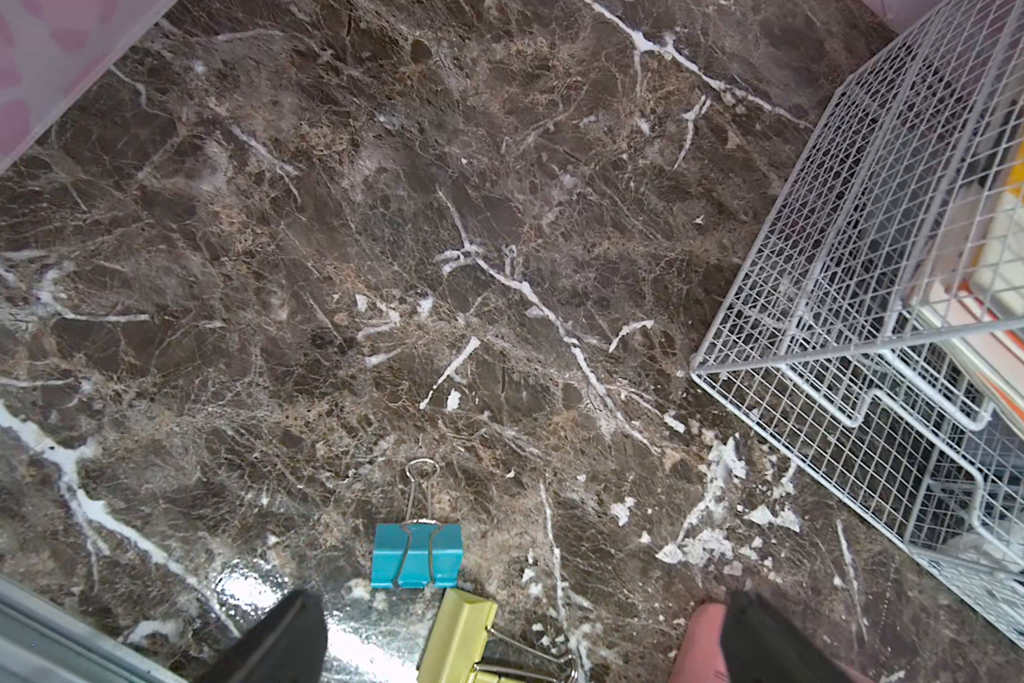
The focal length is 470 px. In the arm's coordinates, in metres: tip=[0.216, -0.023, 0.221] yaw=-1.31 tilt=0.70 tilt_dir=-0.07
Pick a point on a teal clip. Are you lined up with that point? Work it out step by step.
Teal clip: pixel (417, 556)
Where the gripper would land if lowered vertically: (435, 498)
Error right in the image ≈ -0.010 m
Error up in the image ≈ -0.026 m
Image right, in the arm's axes = (cos(yaw), sin(yaw)) = (cos(-1.31), sin(-1.31)) = (0.258, -0.966)
Image up, in the arm's axes = (-sin(yaw), cos(yaw)) = (0.966, 0.258)
Move = error right × image right + error up × image up = -0.010 × (0.258, -0.966) + (-0.026) × (0.966, 0.258) = (-0.028, 0.003) m
Goal = tip + move = (0.216, -0.023) + (-0.028, 0.003) = (0.188, -0.020) m
Distance to move = √((-0.028)² + 0.003²) = 0.028 m
Lined up (within 0.02 m)? 0.028 ≥ 0.02, so no
